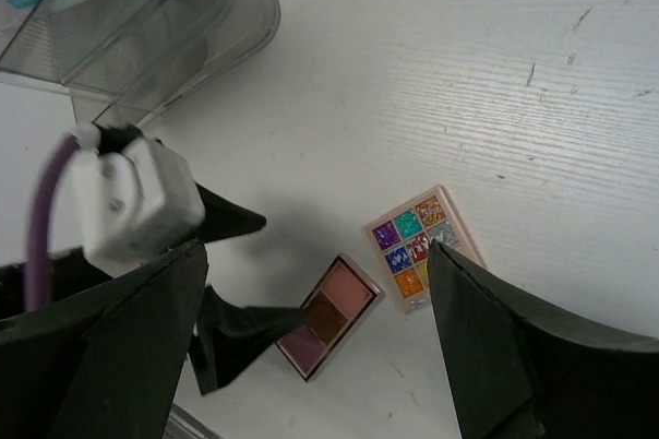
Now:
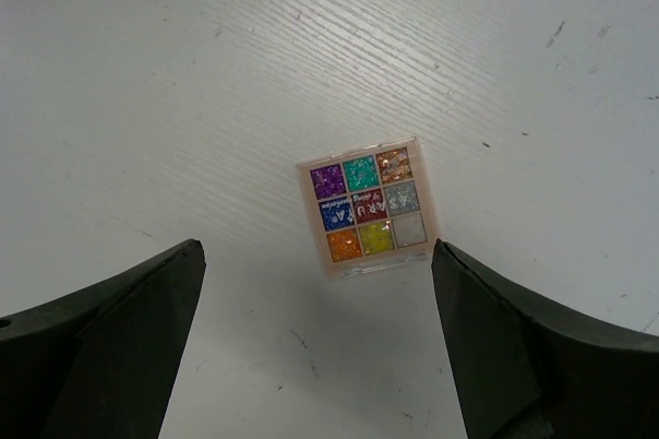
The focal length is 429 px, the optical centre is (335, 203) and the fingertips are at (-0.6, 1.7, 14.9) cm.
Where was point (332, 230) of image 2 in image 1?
[397, 272]
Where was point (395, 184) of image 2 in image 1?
[434, 225]
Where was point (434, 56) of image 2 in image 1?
[441, 123]
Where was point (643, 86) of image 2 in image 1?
[628, 88]
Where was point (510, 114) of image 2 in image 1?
[512, 147]
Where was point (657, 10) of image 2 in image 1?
[614, 25]
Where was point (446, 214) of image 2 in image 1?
[484, 242]
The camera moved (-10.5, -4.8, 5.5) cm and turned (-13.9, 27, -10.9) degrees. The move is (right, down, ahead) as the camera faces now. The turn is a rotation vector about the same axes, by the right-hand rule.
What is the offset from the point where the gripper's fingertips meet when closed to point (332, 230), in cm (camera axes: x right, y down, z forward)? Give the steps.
Same point in image 1: (397, 272)
Lens distortion: small
Corrected for the turn = (397, 272) rotated by (13.9, -27, 10.9) degrees = (185, 157)
Shift in x = 185 − 332 = -147 px
Pixels from centre = 185 − 335 = -150 px
Depth = (focal length × move right − pixels from centre × move ahead) / shift = (429 × (-10.5) − (-150) × 5.5) / (-147) = (-4504.5 − (-825)) / (-147) = -3679.5 / (-147) = 25.0 cm
Right of the camera = (x − centre x) × depth / focal length = (332 − 335) × 25.0 / 429 = -0.2 cm
Down from the camera = (y − centre y) × depth / focal length = (230 − 203) × 25.0 / 429 = 1.6 cm
From the fingertips = (right, down, depth) − fingertips = (-0.2, 1.6, 25.0) − (-0.6, 1.7, 14.9) = (0.4, -0.1, 10.1) cm
Between the fingers? no
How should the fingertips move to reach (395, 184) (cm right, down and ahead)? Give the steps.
Same point in image 1: (434, 225)
Lens distortion: small
Corrected for the turn = (434, 225) rotated by (13.9, -27, 10.9) degrees = (232, 117)
Shift in x = 232 − 395 = -163 px
Pixels from centre = 232 − 335 = -103 px
Depth = (focal length × move right − pixels from centre × move ahead) / shift = (429 × (-10.5) − (-103) × 5.5) / (-163) = (-4504.5 − (-566.5)) / (-163) = -3938 / (-163) = 24.2 cm
Right of the camera = (x − centre x) × depth / focal length = (395 − 335) × 24.2 / 429 = 3.4 cm
Down from the camera = (y − centre y) × depth / focal length = (184 − 203) × 24.2 / 429 = -1.1 cm
From the fingertips = (right, down, depth) − fingertips = (3.4, -1.1, 24.2) − (-0.6, 1.7, 14.9) = (4.0, -2.8, 9.3) cm
Between the fingers? no
